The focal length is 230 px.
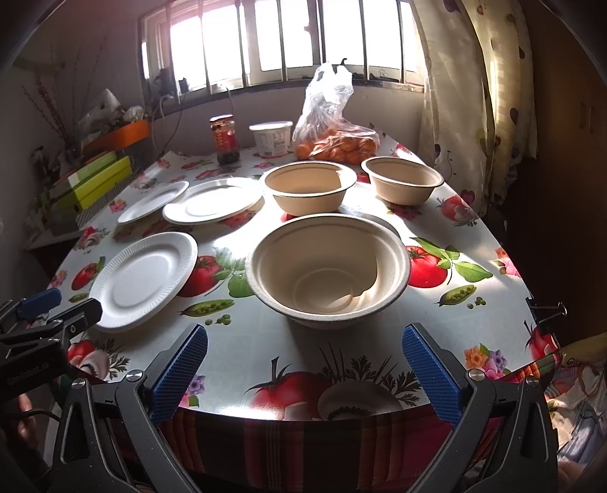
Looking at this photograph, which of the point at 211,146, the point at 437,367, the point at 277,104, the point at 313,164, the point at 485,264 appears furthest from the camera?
the point at 211,146

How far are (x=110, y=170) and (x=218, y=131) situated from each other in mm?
409

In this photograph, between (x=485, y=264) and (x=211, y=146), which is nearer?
(x=485, y=264)

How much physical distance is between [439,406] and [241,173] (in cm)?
54.4

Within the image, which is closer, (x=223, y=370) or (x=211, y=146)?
(x=223, y=370)

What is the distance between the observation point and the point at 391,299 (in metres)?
0.14

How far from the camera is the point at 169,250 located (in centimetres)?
28.3

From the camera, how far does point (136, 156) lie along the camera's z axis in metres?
0.68

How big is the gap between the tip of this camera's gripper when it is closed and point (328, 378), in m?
0.06

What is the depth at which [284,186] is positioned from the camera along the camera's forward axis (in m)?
0.34

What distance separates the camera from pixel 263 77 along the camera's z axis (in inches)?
26.57

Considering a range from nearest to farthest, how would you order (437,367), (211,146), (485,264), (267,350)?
(437,367)
(267,350)
(485,264)
(211,146)

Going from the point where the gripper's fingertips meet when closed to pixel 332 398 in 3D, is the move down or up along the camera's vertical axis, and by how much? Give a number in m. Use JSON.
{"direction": "down", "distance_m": 0.059}

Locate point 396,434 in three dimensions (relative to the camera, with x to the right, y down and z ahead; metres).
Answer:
(0.062, 0.118, 0.113)

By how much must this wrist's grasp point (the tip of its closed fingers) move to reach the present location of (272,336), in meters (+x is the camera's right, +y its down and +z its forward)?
(-0.027, 0.029, 0.054)

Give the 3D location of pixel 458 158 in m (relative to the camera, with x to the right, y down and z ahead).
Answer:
(0.409, -0.262, 0.475)

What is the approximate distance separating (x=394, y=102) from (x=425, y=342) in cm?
86.2

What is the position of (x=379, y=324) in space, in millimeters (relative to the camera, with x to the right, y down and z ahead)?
(64, 56, 183)

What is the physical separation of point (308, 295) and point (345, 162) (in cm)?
39.4

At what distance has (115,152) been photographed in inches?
22.60

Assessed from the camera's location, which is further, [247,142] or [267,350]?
[247,142]

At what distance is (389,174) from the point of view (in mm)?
372

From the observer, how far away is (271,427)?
0.12 metres

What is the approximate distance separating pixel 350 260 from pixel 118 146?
34.61 inches

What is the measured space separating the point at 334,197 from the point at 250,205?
135 millimetres

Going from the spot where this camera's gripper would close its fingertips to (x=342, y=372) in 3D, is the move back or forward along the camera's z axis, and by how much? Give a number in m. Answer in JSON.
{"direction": "forward", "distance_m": 0.025}

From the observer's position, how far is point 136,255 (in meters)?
0.28
